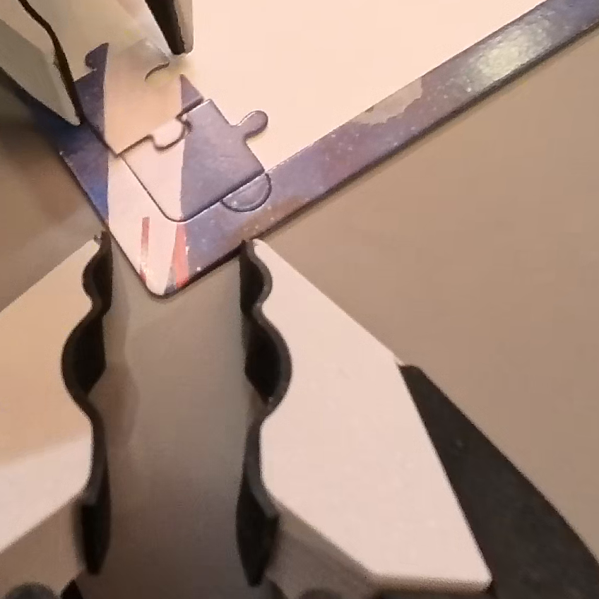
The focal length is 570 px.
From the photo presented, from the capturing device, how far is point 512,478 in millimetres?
82

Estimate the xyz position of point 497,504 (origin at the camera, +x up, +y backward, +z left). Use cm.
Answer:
(-2.5, -7.8, -2.3)

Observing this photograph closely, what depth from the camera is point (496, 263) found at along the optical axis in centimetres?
17.0

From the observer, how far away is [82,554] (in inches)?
2.73

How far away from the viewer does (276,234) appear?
0.524ft

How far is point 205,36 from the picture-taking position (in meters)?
0.170

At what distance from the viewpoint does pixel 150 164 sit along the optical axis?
15.7 centimetres

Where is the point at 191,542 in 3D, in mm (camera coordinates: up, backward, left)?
(-59, -135, 28)

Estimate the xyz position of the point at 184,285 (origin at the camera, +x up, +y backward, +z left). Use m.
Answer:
(0.004, -0.150, 0.032)

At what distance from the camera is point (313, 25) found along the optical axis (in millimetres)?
179

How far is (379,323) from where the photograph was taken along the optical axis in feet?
0.523

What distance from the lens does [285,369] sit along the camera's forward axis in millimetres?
95
